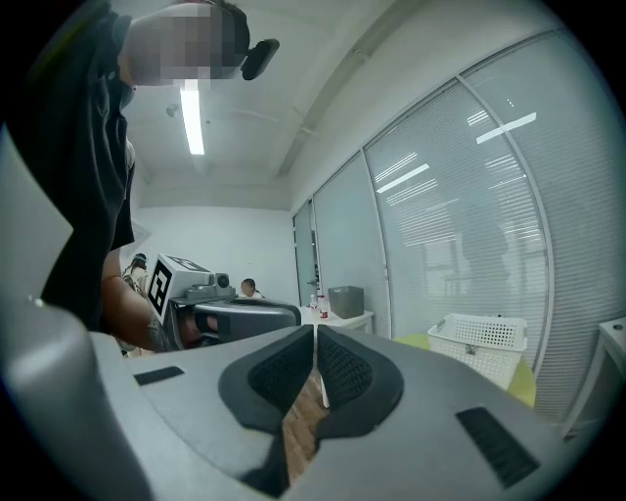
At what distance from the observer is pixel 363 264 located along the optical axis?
54.00 inches

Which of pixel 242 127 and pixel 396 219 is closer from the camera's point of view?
pixel 396 219

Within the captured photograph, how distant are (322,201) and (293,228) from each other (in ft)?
3.797

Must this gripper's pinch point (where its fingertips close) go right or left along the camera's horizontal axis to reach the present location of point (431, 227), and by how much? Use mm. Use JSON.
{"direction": "right", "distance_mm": 782}

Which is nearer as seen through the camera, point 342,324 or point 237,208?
point 342,324

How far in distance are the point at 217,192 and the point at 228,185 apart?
0.255 m

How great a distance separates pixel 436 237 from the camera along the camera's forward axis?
0.795 meters

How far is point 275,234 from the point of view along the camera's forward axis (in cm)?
283.9

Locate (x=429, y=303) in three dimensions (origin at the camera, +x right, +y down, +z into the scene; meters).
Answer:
(0.792, 0.364, 0.832)

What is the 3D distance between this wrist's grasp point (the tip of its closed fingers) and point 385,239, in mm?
1213

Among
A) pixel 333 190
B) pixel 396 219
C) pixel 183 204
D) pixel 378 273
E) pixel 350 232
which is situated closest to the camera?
pixel 396 219

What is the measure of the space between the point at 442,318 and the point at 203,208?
3552mm

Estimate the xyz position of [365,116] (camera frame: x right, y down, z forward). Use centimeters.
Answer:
(51.7, -135.7, 115.0)

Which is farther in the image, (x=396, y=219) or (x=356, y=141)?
(x=356, y=141)

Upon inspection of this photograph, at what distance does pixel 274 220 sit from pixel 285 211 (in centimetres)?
30.2

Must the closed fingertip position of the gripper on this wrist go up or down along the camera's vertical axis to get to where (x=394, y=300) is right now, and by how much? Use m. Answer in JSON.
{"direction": "down", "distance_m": 0.355}

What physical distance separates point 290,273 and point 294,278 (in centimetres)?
13.8

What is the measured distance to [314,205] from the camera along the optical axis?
2.159 metres

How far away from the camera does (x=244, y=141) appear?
205.7 centimetres

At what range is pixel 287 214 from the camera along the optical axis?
9.782 feet

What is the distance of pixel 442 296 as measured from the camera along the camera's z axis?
75.6cm

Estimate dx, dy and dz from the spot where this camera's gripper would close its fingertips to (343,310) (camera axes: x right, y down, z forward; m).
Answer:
(0.252, 0.445, 1.060)

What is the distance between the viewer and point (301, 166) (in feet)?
8.123

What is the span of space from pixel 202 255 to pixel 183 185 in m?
1.503

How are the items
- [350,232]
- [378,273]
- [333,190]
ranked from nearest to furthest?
[378,273], [350,232], [333,190]

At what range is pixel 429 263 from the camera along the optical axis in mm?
843

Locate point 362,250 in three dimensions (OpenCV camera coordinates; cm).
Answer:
(46.1, -0.8, 137.9)
